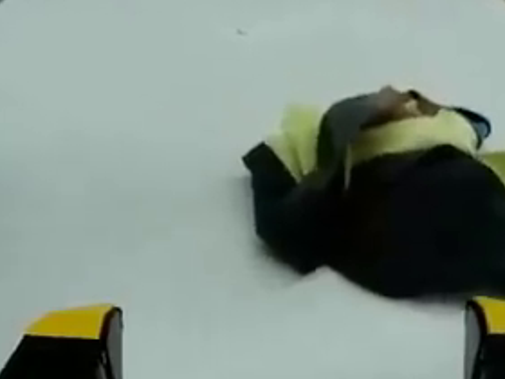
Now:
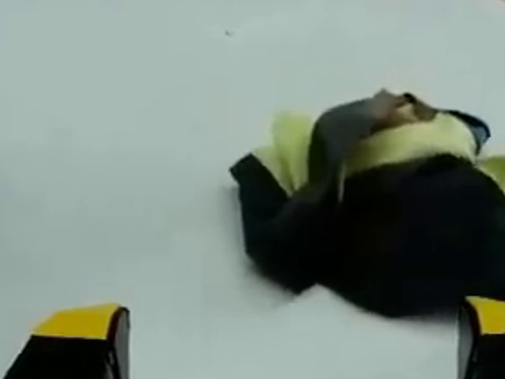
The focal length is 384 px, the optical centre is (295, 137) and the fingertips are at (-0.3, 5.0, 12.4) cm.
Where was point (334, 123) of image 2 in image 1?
[341, 115]
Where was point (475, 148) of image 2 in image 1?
[476, 143]
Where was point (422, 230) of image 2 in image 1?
[424, 216]
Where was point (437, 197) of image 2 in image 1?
[438, 186]
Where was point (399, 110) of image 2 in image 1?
[403, 106]
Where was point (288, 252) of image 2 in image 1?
[297, 236]
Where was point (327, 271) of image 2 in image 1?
[333, 254]
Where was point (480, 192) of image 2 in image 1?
[481, 183]
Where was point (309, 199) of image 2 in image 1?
[316, 185]
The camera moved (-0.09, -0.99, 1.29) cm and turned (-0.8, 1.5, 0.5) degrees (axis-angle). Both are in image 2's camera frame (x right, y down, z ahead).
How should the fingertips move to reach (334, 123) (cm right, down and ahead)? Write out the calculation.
Match in image 1: (341, 115)
Lens distortion: small
Without the rotation = (341, 115) rotated by (0.8, -1.5, -0.5) degrees = (331, 109)
Disparity in y = 109 - 123 = -14 px
Pixels from centre = 109 - 137 = -28 px
Depth = (focal length * move down - pixels from centre * move ahead) / disparity = (384 * (-0.99) - (-28) * 1.29) / (-14) = (-380.16 - (-36.12)) / (-14) = -344.04 / (-14) = 24.6 cm
Right of the camera = (x - centre x) * depth / focal length = (334 - 295) * 24.6 / 384 = 2.5 cm
Down from the camera = (y - centre y) * depth / focal length = (123 - 137) * 24.6 / 384 = -0.9 cm
From the fingertips = (right, down, depth) - fingertips = (2.5, -0.9, 24.6) - (-0.3, 5.0, 12.4) = (2.8, -5.9, 12.2) cm
If I closed now, would that point be between the fingertips? no
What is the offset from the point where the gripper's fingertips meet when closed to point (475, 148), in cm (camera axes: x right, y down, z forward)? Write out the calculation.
Match in image 1: (476, 143)
Lens distortion: large, but it mostly cancels out here
Without the rotation = (476, 143) rotated by (0.8, -1.5, -0.5) degrees = (464, 136)
Disparity in y = 136 - 148 = -12 px
Pixels from centre = 136 - 137 = -1 px
Depth = (focal length * move down - pixels from centre * move ahead) / disparity = (384 * (-0.99) - (-1) * 1.29) / (-12) = (-380.16 - (-1.29)) / (-12) = -378.87 / (-12) = 31.6 cm
Right of the camera: about 16.0 cm
Down from the camera: about 1.0 cm
From the fingertips = (right, down, depth) - fingertips = (16.0, 1.0, 31.6) - (-0.3, 5.0, 12.4) = (16.3, -4.0, 19.2) cm
If I closed now, would that point be between the fingertips? no
